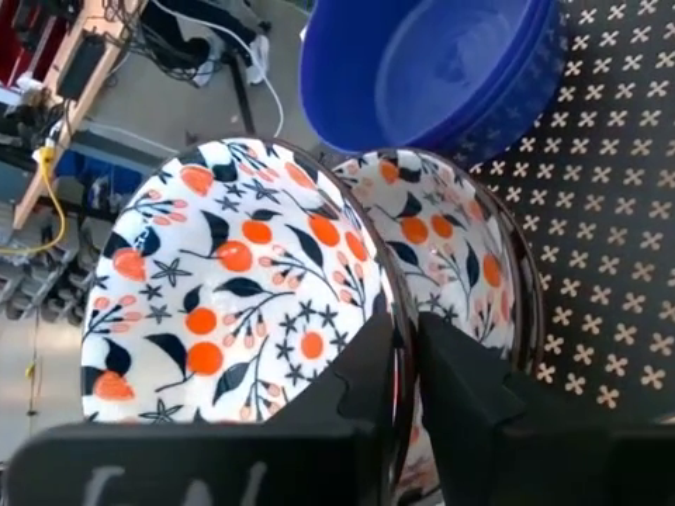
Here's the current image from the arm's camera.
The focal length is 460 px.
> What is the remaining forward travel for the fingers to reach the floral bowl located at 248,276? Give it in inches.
2.1 inches in the pointing direction.
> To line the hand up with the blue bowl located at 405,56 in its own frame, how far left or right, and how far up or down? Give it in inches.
Go 0.4 inches right and 2.9 inches up.
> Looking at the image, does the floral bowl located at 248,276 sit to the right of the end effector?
nope
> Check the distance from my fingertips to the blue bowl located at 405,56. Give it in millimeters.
The blue bowl located at 405,56 is 180 millimeters away.
